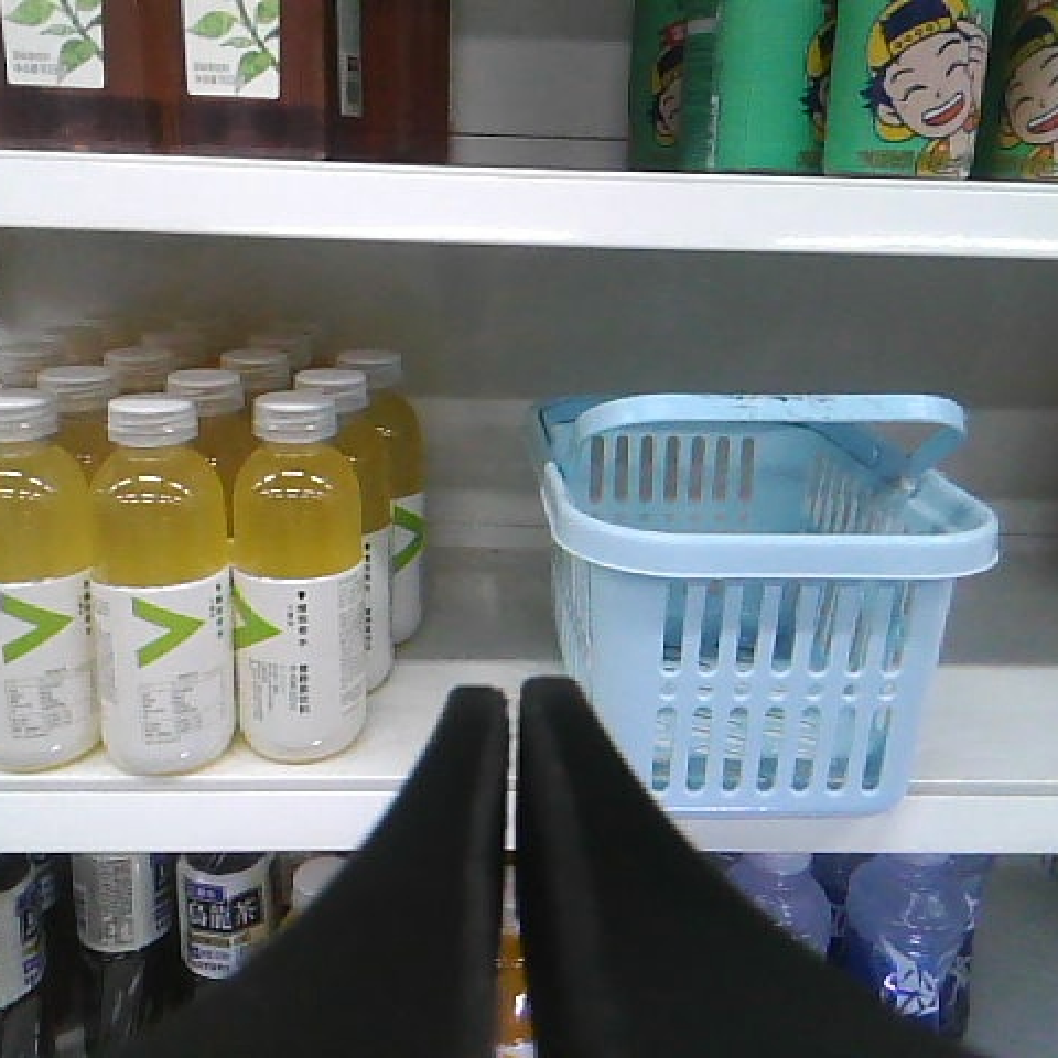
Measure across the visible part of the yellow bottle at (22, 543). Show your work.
Real span ≈ 18.5 cm
Endpoints: (17, 390), (30, 769)
Span in the image = sqrt((30 - 17)^2 + (769 - 390)^2) = 379 px
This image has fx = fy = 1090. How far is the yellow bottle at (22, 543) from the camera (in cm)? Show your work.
Distance = focal length * real span / span in the image = 1090 * 18.5 / 379 = 53.2 cm
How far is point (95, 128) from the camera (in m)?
0.484
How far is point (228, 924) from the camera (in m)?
0.683
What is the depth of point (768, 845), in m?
0.543
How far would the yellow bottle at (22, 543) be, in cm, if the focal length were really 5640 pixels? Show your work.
Distance = focal length * real span / span in the image = 5640 * 18.5 / 379 = 275.3 cm
